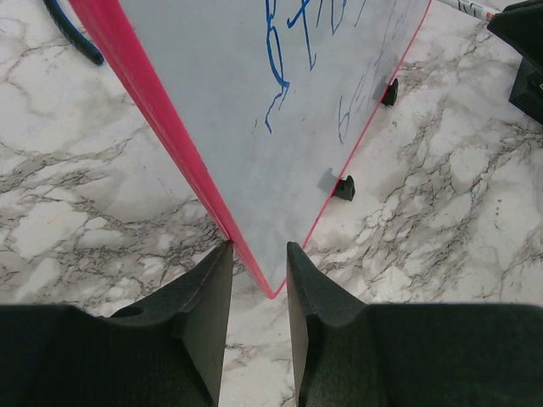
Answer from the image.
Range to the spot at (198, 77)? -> 8.2 cm or so.
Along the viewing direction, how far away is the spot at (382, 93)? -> 37.5 cm.
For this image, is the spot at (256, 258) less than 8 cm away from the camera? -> nope
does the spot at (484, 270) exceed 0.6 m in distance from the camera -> nope
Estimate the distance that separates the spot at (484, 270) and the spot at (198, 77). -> Straight line: 41.5 cm.
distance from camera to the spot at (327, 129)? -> The depth is 21.7 cm.
